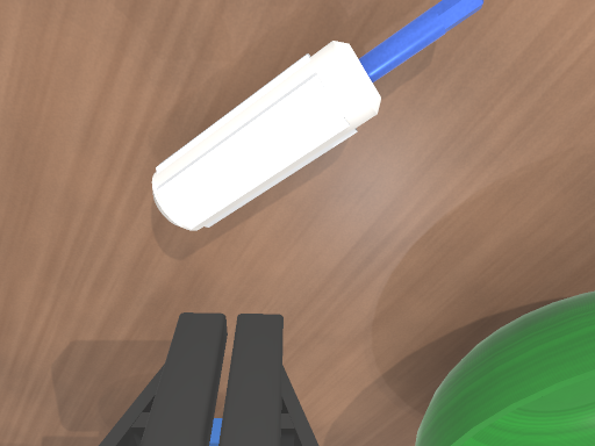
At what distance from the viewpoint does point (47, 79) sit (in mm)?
120

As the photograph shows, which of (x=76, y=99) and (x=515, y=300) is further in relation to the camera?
(x=515, y=300)

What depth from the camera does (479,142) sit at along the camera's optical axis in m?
0.132

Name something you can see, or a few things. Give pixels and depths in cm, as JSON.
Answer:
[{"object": "screwdriver", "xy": [288, 122], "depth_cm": 10.4}]

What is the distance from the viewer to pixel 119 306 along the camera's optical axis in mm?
172

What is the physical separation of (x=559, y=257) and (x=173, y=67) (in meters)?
0.154

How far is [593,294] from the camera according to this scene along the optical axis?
13.9 cm

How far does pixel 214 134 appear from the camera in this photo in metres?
0.114

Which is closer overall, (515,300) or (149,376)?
(515,300)

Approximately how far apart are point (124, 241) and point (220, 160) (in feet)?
0.214

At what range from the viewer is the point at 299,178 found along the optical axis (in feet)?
0.455

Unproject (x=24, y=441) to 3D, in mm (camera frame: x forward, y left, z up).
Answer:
(231, 154, -123)

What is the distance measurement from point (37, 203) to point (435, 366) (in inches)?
7.14

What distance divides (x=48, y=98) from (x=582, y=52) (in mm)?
156

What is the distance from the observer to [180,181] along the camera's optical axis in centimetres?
11.4

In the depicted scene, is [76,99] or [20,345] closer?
[76,99]

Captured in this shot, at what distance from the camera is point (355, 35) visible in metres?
0.114

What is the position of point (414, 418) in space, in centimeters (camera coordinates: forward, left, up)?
(22.1, -6.3, -10.5)
